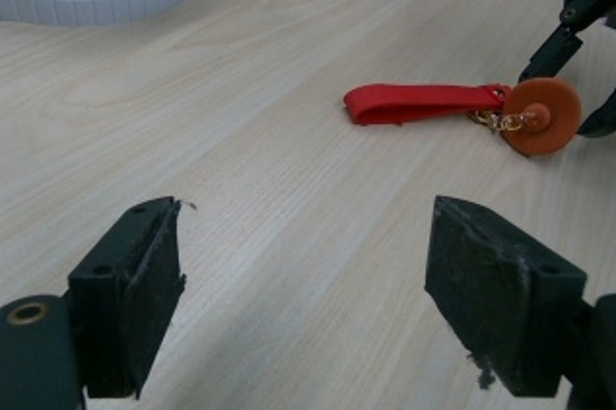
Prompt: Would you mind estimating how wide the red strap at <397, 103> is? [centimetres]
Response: 1.7 centimetres

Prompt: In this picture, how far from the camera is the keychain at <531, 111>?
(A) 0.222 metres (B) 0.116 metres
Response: (A)

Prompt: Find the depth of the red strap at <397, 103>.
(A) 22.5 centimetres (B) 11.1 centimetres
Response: (A)

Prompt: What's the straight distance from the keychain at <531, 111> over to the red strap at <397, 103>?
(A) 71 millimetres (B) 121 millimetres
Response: (A)

